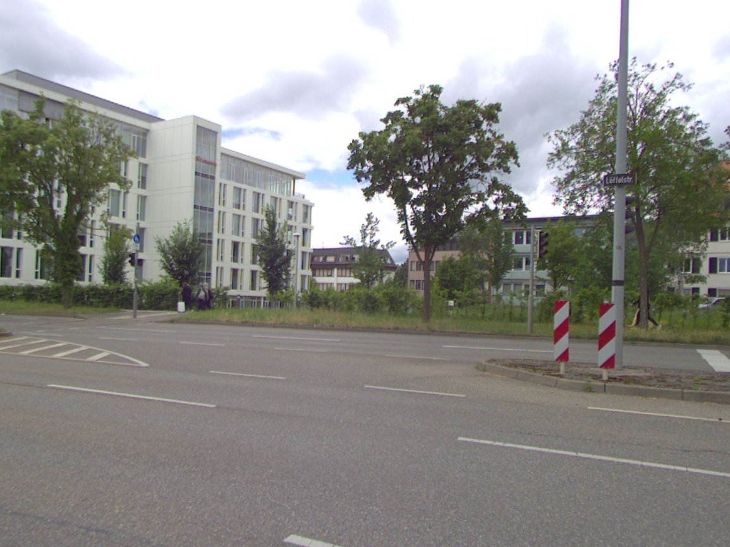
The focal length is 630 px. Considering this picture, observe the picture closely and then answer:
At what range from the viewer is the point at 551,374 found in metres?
10.7

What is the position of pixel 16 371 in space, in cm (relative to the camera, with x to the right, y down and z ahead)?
(-578, 156, 978)

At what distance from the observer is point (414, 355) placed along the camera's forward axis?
14.4 m

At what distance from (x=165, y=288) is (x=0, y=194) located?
1089cm

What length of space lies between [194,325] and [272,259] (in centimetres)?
1877

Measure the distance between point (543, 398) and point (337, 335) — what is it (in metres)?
11.4

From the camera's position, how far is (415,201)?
914 inches

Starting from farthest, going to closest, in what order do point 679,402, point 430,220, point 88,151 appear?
point 88,151
point 430,220
point 679,402

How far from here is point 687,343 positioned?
18.6m

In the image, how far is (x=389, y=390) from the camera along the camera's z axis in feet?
30.1

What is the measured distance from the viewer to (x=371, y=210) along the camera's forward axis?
125 feet

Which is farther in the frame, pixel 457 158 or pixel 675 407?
pixel 457 158

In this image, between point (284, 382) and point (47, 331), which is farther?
point (47, 331)

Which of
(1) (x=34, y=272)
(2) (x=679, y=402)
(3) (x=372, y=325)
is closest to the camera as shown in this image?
(2) (x=679, y=402)

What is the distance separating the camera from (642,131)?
19.1m

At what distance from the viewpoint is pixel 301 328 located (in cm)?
2250

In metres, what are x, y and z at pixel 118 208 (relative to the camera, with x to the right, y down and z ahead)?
(-26.76, -6.80, 65.68)

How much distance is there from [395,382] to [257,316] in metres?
15.4

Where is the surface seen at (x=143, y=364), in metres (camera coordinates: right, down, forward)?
(-4.08, 1.62, 11.13)

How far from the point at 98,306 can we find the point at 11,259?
2851 centimetres

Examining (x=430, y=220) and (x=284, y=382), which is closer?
(x=284, y=382)

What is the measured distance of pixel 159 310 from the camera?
3162 cm

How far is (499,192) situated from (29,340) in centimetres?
1574
